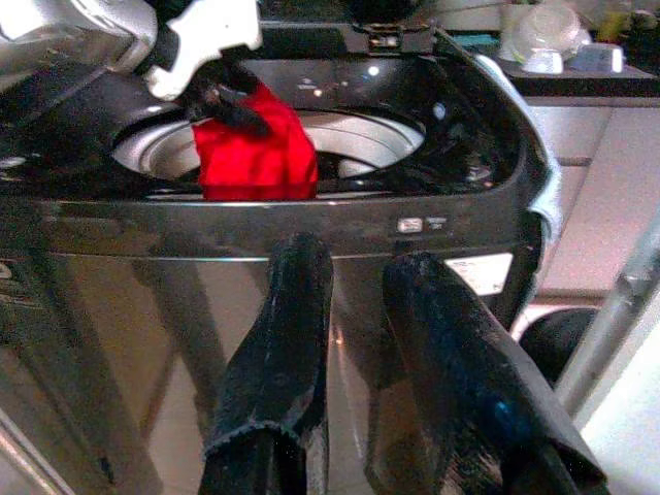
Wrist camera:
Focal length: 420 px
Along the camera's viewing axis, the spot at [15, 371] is 48.5 cm out.
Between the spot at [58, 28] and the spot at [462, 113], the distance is 43.2 cm.
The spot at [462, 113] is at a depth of 52.9 cm.
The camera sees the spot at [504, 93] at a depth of 49.5 cm.
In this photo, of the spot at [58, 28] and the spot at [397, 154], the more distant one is the spot at [397, 154].
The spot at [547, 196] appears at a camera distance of 35.7 cm.
